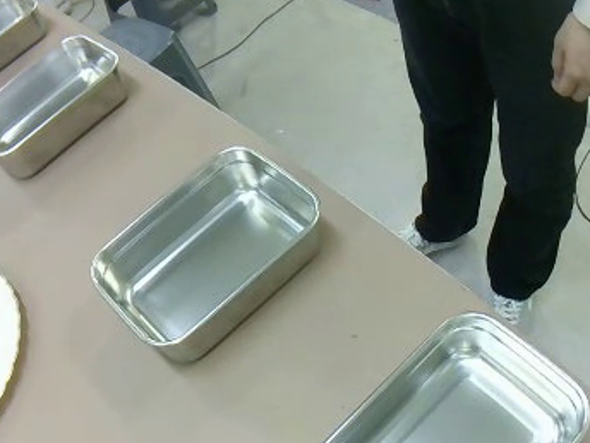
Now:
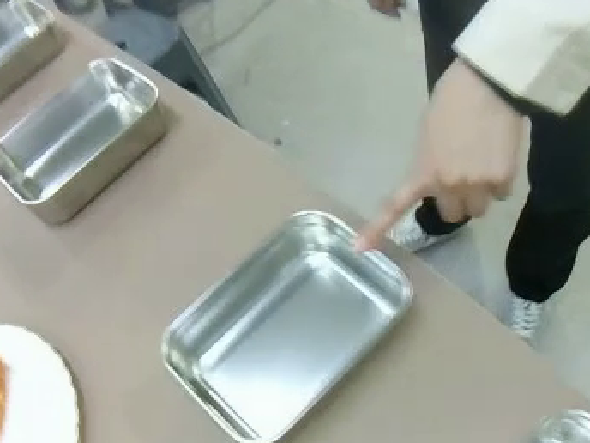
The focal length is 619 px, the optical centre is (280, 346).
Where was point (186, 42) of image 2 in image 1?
[178, 46]
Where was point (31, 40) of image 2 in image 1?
[16, 24]
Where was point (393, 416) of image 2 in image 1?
[308, 334]
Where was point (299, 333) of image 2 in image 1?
[225, 262]
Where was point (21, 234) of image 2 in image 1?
out of view
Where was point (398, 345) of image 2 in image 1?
[318, 271]
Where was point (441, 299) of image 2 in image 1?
[362, 230]
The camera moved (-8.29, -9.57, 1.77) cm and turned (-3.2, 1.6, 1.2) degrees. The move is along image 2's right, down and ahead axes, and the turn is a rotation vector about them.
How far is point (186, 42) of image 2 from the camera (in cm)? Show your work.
Same point in image 1: (178, 46)
Lens distortion: too large to triangulate
Depth by eye ≈ 139.8 cm
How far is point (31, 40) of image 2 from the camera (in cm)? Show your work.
Same point in image 1: (16, 24)
Lens distortion: too large to triangulate
Depth by eye ≈ 68.9 cm
